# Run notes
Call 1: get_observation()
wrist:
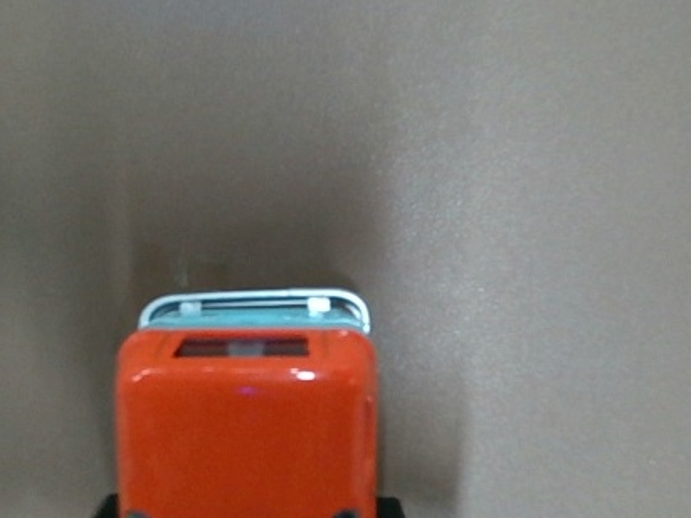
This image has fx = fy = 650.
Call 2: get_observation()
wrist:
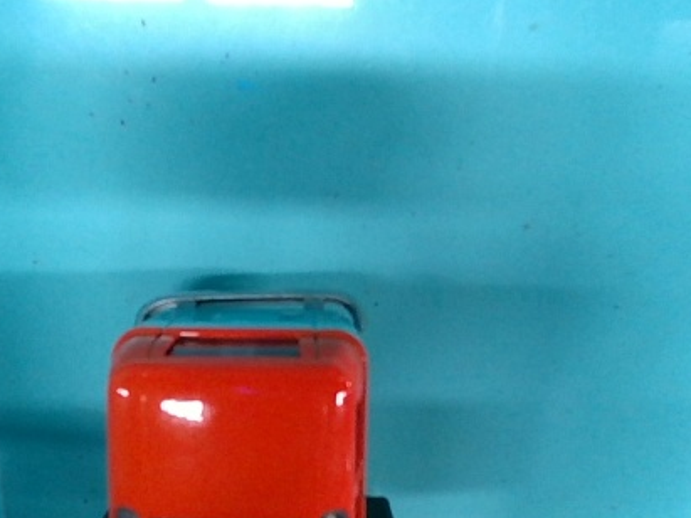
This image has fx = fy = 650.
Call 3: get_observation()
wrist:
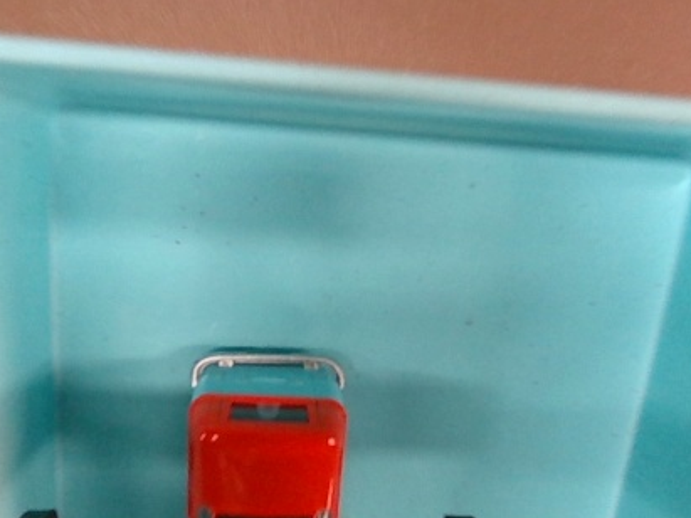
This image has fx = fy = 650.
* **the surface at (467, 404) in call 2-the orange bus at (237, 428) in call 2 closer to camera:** the orange bus at (237, 428) in call 2
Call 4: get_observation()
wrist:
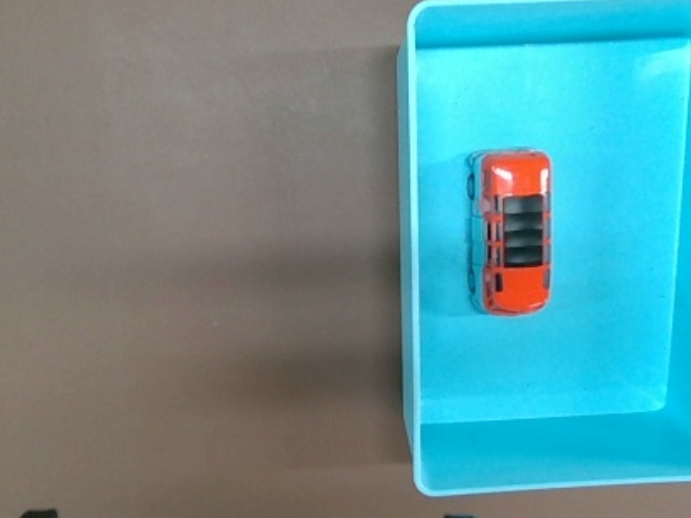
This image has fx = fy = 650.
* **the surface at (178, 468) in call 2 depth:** 10.8 centimetres
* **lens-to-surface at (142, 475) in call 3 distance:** 23.0 centimetres
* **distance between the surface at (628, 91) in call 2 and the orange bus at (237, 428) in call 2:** 12.7 centimetres
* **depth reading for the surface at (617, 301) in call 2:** 18.4 centimetres
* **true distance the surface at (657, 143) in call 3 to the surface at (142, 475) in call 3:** 20.0 centimetres
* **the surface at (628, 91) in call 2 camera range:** 16.8 centimetres
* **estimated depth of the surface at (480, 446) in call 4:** 50.0 centimetres
